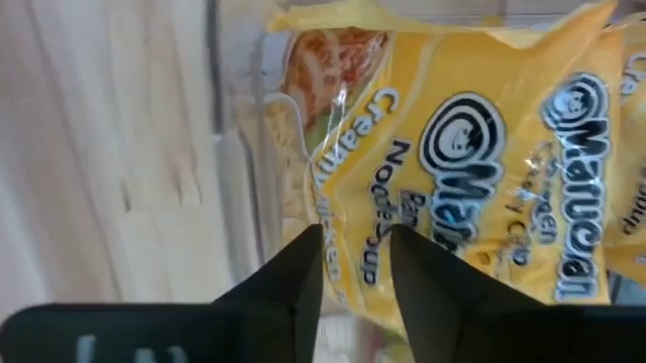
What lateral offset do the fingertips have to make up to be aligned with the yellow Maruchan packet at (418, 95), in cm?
1.7 cm to the right
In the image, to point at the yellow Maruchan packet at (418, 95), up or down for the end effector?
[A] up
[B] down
[A]
